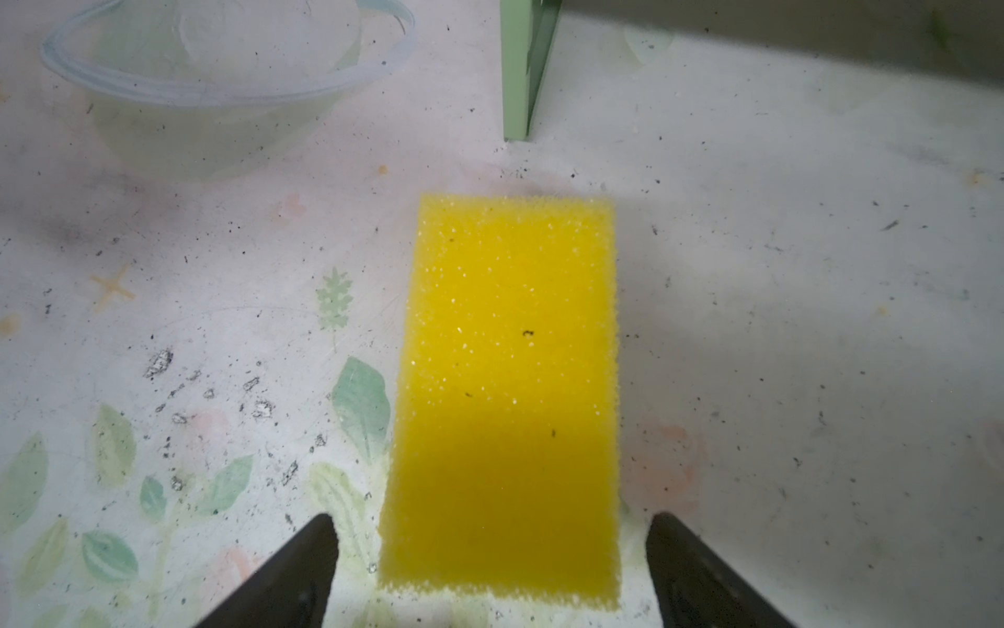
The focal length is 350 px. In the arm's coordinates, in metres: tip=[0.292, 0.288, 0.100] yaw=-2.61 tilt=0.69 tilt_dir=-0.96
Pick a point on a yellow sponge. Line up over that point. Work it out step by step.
Yellow sponge: pixel (510, 380)
Spot straight below the gripper: (489, 528)
Offset right in the image ≈ 0.007 m
Offset up in the image ≈ 0.038 m
Image right, in the arm's axes = (cos(yaw), sin(yaw)) = (cos(-2.61), sin(-2.61)) = (-0.862, -0.507)
Image up, in the arm's axes = (-sin(yaw), cos(yaw)) = (0.507, -0.862)
Move = offset right · image right + offset up · image up = 0.007 · (-0.862, -0.507) + 0.038 · (0.507, -0.862) = (0.013, -0.036) m
Goal = tip + move = (0.292, 0.288) + (0.013, -0.036) = (0.305, 0.252) m
Length of the move = √(0.013² + (-0.036)²) = 0.038 m
Lined up already (within 0.02 m)? 0.038 ≥ 0.02, so no
